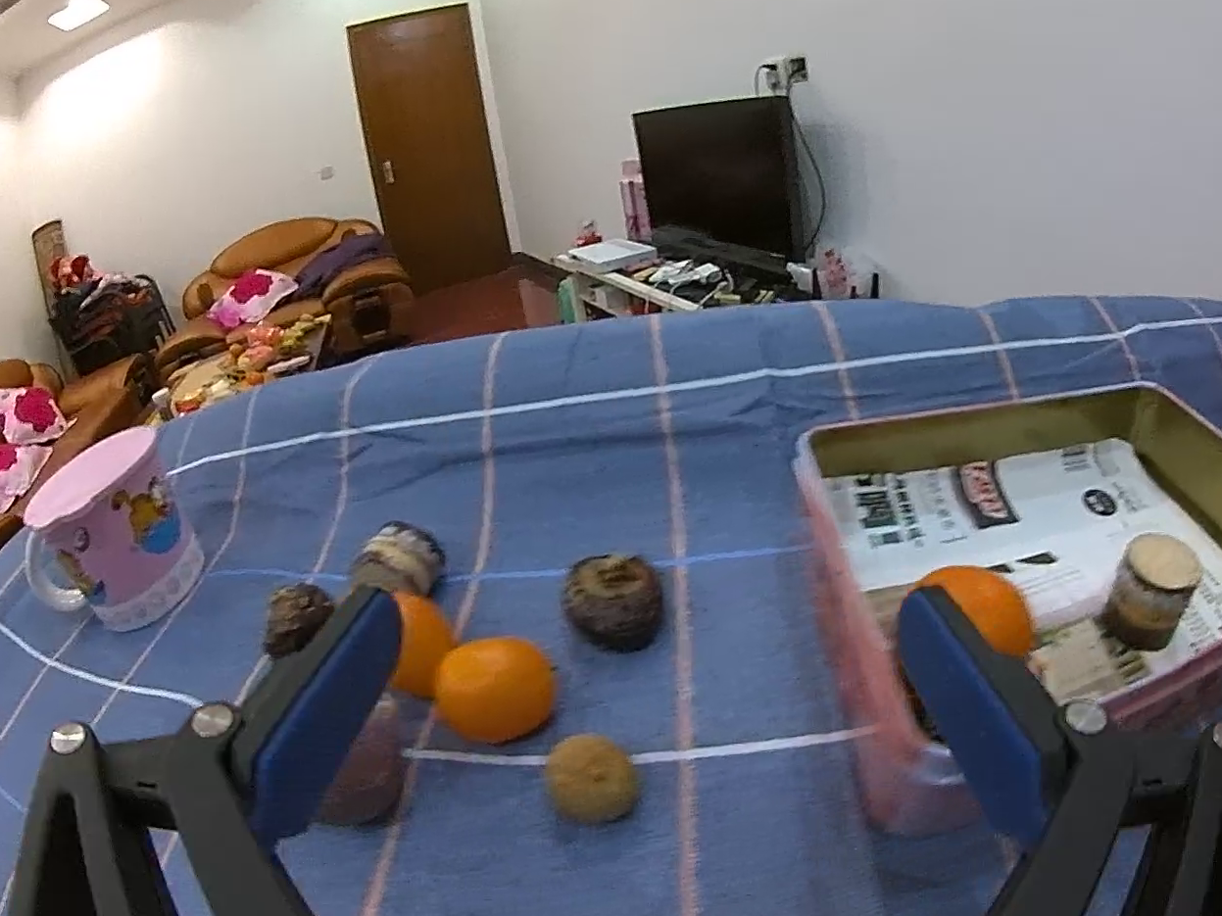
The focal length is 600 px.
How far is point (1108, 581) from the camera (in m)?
0.183
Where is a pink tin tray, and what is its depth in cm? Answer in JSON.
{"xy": [911, 787], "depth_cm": 11.3}
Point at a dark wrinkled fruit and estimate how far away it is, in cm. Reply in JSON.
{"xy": [612, 597], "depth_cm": 20.5}
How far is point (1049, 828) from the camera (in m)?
0.044
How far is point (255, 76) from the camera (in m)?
2.910
